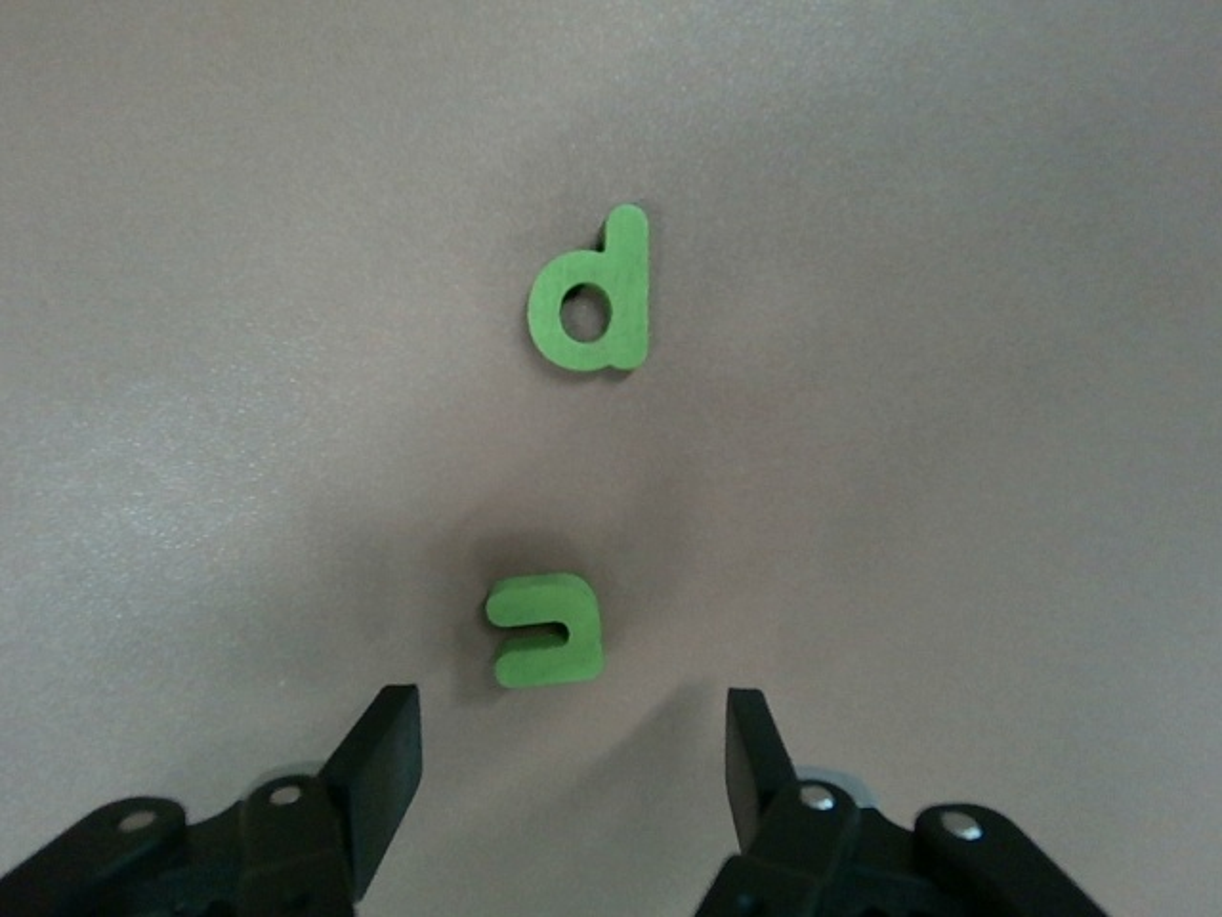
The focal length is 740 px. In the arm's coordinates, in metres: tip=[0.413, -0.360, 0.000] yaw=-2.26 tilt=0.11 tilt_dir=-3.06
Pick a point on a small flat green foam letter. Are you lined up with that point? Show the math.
Small flat green foam letter: at (581, 631)
Going straight down, the gripper lands at: (569, 723)
Gap right in the image ~ 0.003 m
Gap up in the image ~ 0.026 m
Image right, in the arm's axes = (cos(yaw), sin(yaw)) = (cos(-2.26), sin(-2.26)) = (-0.636, -0.772)
Image up, in the arm's axes = (-sin(yaw), cos(yaw)) = (0.772, -0.636)
Move = gap right * image right + gap up * image up = 0.003 * (-0.636, -0.772) + 0.026 * (0.772, -0.636) = (0.018, -0.019) m
Goal = tip + move = (0.413, -0.360) + (0.018, -0.019) = (0.431, -0.379) m
Length of the move = sqrt(0.018**2 + (-0.019)**2) = 0.026 m
Lined up (within 0.02 m)? 0.026 >= 0.02, so no
